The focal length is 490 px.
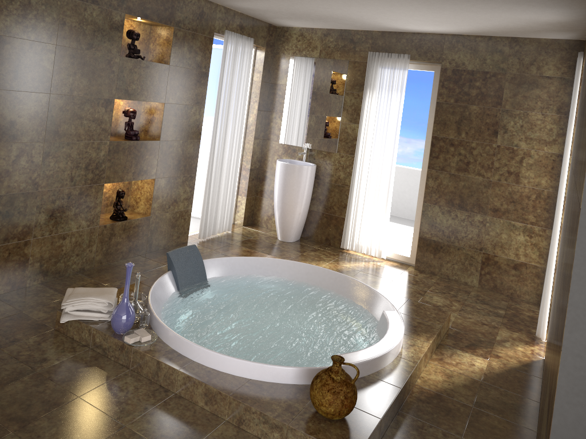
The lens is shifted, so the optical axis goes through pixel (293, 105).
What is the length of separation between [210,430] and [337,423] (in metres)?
0.60

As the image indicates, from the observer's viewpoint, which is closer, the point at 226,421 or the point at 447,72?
the point at 226,421

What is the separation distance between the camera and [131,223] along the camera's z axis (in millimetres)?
4442

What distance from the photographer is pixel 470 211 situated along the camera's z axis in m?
4.96

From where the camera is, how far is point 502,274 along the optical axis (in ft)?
15.7

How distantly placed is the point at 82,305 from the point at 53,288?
2.86ft

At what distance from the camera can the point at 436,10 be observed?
410 cm

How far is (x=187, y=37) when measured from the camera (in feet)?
15.7

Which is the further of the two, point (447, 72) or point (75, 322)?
point (447, 72)

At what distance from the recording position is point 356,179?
5.55 metres

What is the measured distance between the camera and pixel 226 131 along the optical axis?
5445mm

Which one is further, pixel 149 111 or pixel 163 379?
pixel 149 111

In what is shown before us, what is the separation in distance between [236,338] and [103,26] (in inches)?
99.5

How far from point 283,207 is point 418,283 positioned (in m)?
1.62

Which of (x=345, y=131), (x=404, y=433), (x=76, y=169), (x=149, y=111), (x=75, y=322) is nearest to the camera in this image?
(x=404, y=433)

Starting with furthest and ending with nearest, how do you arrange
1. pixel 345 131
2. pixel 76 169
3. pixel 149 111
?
pixel 345 131 > pixel 149 111 > pixel 76 169

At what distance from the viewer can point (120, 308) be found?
113 inches

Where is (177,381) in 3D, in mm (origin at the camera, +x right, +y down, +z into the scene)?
(-607, 1446, 2591)

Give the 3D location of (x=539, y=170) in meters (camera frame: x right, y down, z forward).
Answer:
(2.34, 0.61, 4.68)

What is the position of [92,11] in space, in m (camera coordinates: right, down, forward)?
(-1.55, -0.73, 3.83)

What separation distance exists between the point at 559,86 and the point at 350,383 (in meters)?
3.54

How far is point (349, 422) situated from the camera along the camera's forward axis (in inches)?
92.3

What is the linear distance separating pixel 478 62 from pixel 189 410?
3.99 m
